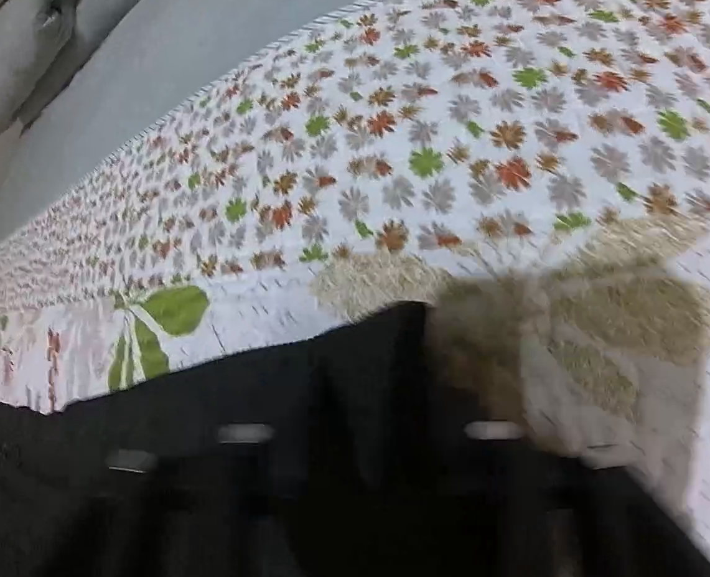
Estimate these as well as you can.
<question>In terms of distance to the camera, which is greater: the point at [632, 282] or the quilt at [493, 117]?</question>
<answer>quilt at [493, 117]</answer>
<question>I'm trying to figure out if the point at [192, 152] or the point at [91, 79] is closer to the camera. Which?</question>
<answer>point at [192, 152]</answer>
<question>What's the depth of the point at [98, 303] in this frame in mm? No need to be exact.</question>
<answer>268</answer>
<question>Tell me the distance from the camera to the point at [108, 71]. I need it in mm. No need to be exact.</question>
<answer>459</answer>
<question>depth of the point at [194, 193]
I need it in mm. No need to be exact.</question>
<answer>225</answer>
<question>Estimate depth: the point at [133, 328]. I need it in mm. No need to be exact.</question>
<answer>225</answer>
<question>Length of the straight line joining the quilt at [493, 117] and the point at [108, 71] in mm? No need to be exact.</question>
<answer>635</answer>
